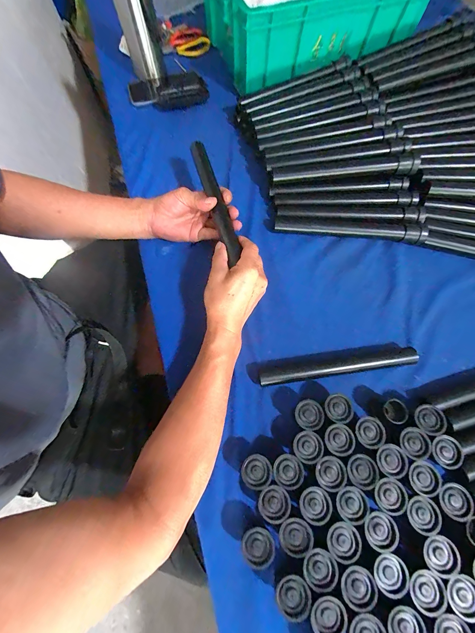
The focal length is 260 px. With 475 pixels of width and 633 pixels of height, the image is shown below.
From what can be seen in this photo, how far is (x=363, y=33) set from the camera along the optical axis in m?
0.535

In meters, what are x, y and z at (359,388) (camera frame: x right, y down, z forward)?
(0.173, 0.103, 0.371)

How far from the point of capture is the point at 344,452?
310mm

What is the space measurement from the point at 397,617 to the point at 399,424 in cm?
17.9

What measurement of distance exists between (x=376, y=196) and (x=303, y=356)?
0.316 meters

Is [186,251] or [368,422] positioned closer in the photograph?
[368,422]

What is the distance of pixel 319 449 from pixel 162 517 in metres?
0.184

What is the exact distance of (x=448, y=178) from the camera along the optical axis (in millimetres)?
447

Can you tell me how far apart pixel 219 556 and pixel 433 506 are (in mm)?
245

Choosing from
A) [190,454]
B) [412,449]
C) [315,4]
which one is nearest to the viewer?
[190,454]

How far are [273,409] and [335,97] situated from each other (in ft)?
1.936

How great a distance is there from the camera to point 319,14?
1.544 feet

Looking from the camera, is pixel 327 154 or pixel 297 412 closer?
pixel 297 412

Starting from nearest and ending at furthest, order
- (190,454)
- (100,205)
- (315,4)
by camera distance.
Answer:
(190,454) < (100,205) < (315,4)

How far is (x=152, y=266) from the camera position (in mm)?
444

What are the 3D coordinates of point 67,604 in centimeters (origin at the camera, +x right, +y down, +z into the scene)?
(-11.5, 19.6, 17.8)

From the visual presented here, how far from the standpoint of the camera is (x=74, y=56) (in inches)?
44.96

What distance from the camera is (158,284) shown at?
43.8cm

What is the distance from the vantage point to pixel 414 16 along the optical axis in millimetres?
510

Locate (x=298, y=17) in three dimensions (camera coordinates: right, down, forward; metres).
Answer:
(0.109, -0.533, 0.465)

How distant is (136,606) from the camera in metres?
0.777

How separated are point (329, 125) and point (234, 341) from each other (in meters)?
0.451

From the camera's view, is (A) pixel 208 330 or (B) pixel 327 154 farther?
(B) pixel 327 154
